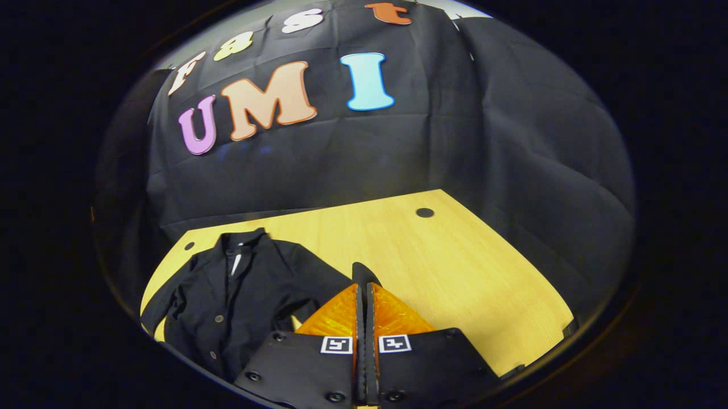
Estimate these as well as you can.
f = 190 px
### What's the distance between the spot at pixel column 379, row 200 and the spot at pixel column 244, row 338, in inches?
23.6 inches.

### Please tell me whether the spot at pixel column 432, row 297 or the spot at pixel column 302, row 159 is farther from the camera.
The spot at pixel column 302, row 159.

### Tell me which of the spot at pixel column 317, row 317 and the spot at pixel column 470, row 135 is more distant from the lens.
The spot at pixel column 470, row 135.

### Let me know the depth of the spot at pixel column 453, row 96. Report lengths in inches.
20.0 inches.

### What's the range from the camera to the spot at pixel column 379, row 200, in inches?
25.4 inches.

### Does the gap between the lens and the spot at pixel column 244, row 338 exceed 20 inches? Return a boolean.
False

